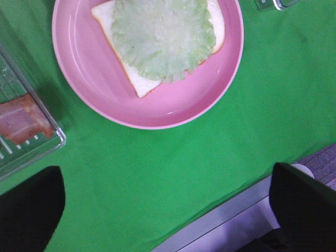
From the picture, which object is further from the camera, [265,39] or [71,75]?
[265,39]

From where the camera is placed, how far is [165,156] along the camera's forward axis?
0.345 meters

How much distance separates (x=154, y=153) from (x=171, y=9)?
0.580ft

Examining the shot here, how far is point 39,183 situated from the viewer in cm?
9.9

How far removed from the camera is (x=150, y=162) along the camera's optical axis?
342 mm

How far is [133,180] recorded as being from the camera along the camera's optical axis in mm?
342

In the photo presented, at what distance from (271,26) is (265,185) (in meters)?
0.223

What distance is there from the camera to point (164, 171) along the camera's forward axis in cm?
34.9

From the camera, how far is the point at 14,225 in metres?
0.084

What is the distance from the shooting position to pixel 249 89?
351 mm

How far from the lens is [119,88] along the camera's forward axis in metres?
0.313

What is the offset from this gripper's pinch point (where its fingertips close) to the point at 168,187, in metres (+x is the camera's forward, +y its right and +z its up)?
(0.233, 0.002, -0.068)

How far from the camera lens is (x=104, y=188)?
1.103 feet

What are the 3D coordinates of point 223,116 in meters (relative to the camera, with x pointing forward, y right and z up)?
(0.351, 0.076, -0.003)

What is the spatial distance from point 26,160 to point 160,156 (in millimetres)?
162

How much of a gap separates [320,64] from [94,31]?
0.305 meters

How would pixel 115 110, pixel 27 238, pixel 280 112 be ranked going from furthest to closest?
pixel 280 112 > pixel 115 110 > pixel 27 238

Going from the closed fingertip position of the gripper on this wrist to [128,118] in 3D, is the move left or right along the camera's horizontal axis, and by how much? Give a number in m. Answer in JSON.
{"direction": "left", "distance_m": 0.045}

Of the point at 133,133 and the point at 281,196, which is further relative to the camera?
the point at 133,133

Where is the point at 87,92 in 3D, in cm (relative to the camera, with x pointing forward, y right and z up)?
(28.7, -8.8, 2.3)

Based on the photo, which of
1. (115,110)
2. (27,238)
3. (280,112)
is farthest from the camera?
(280,112)

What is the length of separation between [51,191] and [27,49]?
0.764 ft

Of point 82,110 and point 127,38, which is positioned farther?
point 82,110

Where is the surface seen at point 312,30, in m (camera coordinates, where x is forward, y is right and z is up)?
(0.354, 0.197, 0.113)

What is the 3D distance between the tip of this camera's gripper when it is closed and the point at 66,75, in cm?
19.8

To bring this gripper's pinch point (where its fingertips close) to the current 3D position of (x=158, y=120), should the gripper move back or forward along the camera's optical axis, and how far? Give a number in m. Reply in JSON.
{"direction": "forward", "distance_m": 0.192}

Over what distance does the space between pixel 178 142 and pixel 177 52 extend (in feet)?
0.391
